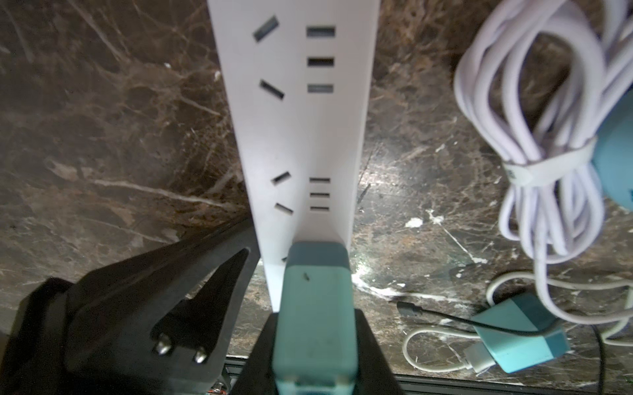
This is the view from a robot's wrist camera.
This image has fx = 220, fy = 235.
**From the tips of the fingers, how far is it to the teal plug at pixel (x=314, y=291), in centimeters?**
~2.5 centimeters

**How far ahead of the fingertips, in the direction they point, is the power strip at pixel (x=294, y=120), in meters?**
~0.009 meters

